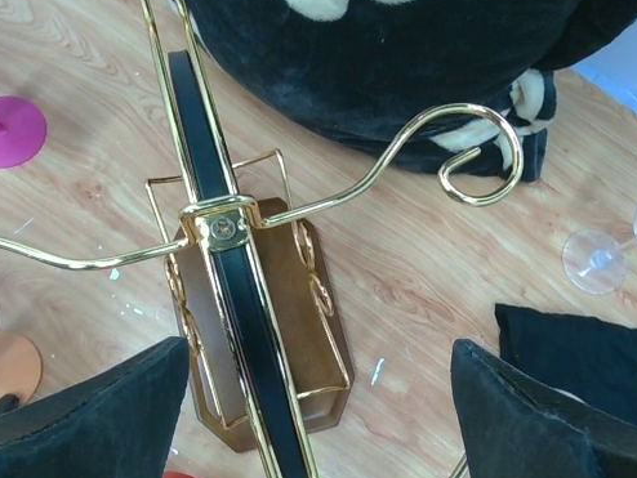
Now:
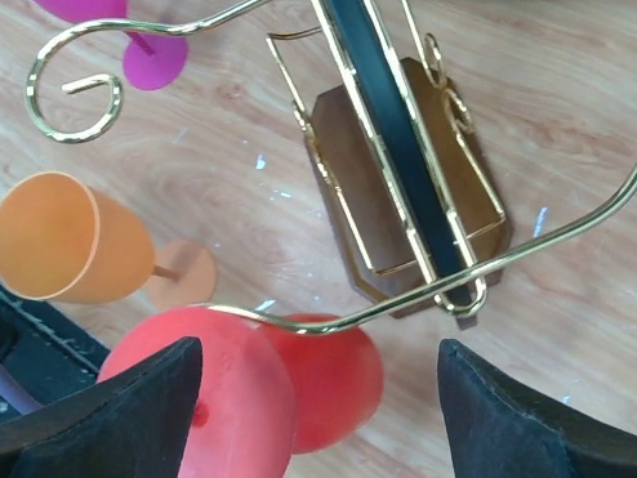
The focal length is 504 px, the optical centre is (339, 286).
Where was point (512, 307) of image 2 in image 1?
[347, 449]
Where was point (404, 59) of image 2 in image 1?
[274, 199]
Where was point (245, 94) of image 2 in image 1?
[107, 196]
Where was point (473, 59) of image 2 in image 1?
[336, 211]
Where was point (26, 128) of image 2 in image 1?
out of view
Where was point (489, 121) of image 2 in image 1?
[343, 271]
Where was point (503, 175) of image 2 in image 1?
[350, 324]
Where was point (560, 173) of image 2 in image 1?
[397, 328]
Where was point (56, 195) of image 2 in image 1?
out of view
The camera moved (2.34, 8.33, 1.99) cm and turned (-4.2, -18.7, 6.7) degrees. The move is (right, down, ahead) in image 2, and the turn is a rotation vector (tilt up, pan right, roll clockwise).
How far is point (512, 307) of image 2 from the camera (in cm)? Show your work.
Same point in image 1: (347, 449)
Lens distortion: small
With the camera's turn undone = (347, 449) rotated by (4.2, 18.7, -6.7) degrees = (535, 406)
Parallax in y = 406 - 307 = 99 px
Pixels from centre = 406 - 286 = 120 px
Depth = (focal length * move down - pixels from centre * move ahead) / parallax = (504 * 8.33 - 120 * 1.99) / 99 = (4198.32 - 238.8) / 99 = 3959.52 / 99 = 40.0 cm
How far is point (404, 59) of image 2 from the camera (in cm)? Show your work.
Same point in image 1: (274, 199)
Lens distortion: small
With the camera's turn undone = (274, 199) rotated by (4.2, 18.7, -6.7) degrees = (428, 158)
Parallax in y = 158 - 59 = 99 px
Pixels from centre = 158 - 286 = -128 px
Depth = (focal length * move down - pixels from centre * move ahead) / parallax = (504 * 8.33 - (-128) * 1.99) / 99 = (4198.32 - (-254.72)) / 99 = 4453.04 / 99 = 45.0 cm
